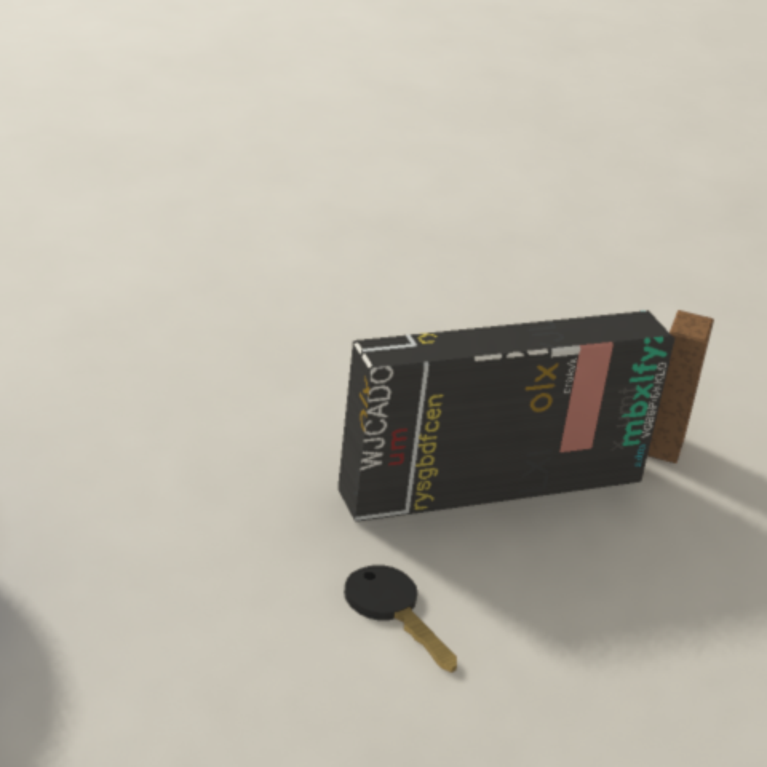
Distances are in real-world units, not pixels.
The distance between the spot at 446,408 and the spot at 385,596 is 0.065 m.
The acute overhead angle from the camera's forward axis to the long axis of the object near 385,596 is 47 deg.
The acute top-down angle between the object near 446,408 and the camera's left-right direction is 20 deg.
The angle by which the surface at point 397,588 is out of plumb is 90 deg.
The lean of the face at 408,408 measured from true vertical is 0 deg.
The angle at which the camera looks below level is 33 deg.
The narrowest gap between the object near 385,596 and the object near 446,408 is 0.025 m.
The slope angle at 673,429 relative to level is 90 deg.
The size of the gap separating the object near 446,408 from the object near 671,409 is 0.008 m.
